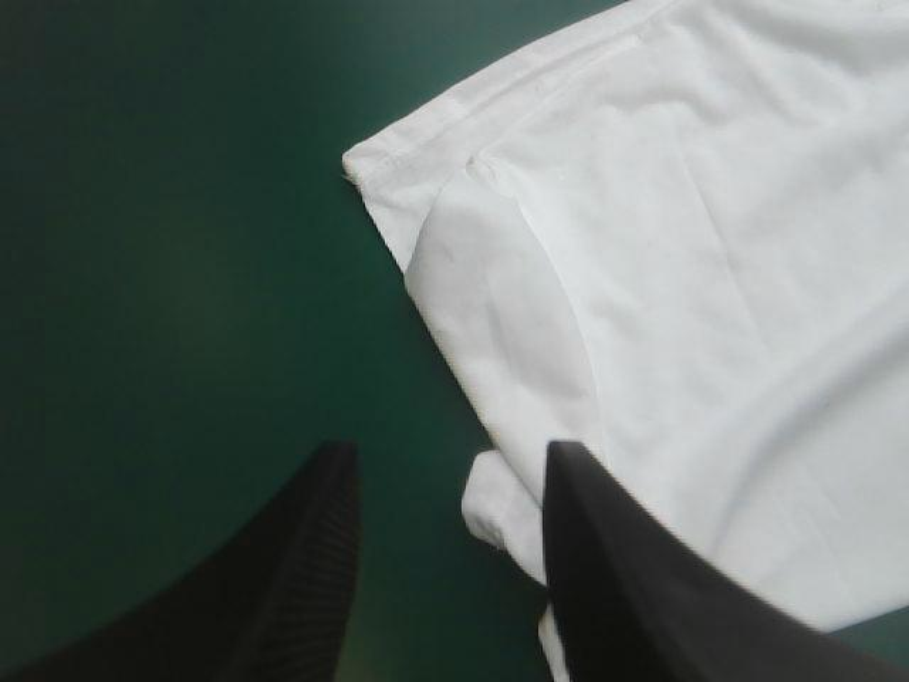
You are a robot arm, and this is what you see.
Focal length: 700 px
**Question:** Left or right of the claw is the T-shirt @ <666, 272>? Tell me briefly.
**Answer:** To reach the T-shirt @ <666, 272>, the hand has to go right.

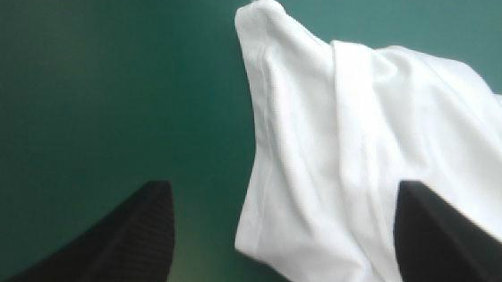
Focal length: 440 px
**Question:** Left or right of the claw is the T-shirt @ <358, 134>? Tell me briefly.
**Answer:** To reach the T-shirt @ <358, 134>, the hand has to go right.

